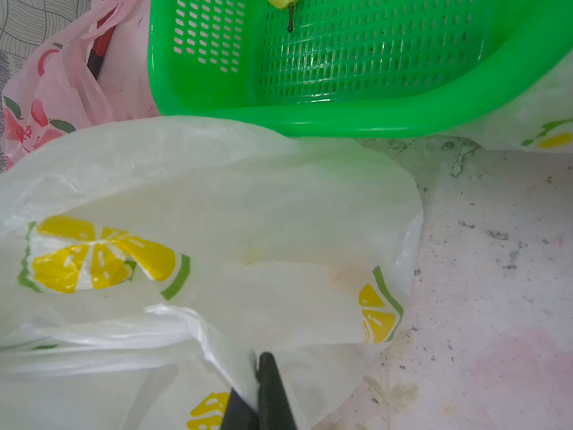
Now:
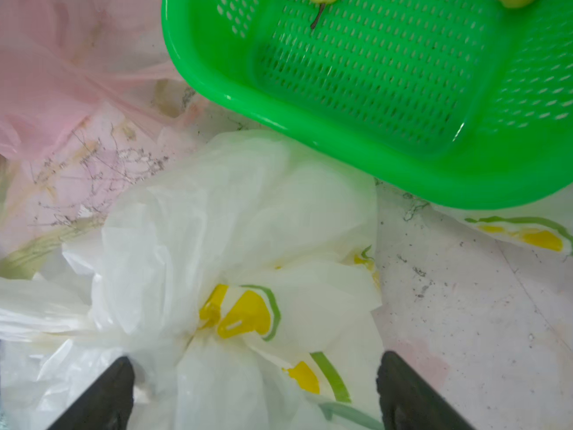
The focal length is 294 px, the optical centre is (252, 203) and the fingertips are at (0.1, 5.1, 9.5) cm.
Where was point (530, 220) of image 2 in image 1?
out of view
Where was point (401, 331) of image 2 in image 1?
[499, 322]
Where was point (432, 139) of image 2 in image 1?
[452, 69]
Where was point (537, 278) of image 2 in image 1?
out of view
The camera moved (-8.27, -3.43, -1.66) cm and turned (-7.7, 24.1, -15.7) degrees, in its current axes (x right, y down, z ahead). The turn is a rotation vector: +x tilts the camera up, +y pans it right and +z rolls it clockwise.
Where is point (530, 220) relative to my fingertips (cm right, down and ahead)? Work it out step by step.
Same point in image 1: out of view, so can't triangulate
Estimated depth: about 18.6 cm
Right of the camera = (x - centre x) * depth / focal length = (530 - 252) * 18.6 / 294 = 17.6 cm
Down from the camera = (y - centre y) * depth / focal length = (220 - 203) * 18.6 / 294 = 1.1 cm
Offset = (right, down, depth) - fingertips = (17.6, 1.1, 18.6) - (0.1, 5.1, 9.5) = (17.5, -4.0, 9.1) cm
Between the fingers? no
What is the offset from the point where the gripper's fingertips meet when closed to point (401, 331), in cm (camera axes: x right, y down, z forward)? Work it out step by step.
Same point in image 1: (499, 322)
Lens distortion: small
Without the rotation = (499, 322) rotated by (7.7, -24.1, 15.7) degrees = (306, 294)
Parallax in x = 306 - 401 = -95 px
Pixels from centre = 306 - 252 = 54 px
Depth = (focal length * move right - pixels from centre * move ahead) / parallax = (294 * (-8.27) - 54 * (-1.66)) / (-95) = (-2431.38 - (-89.64)) / (-95) = -2341.74 / (-95) = 24.6 cm
Right of the camera: about 12.5 cm
Down from the camera: about 10.0 cm
Offset = (right, down, depth) - fingertips = (12.5, 10.0, 24.6) - (0.1, 5.1, 9.5) = (12.4, 4.9, 15.1) cm
Between the fingers? no
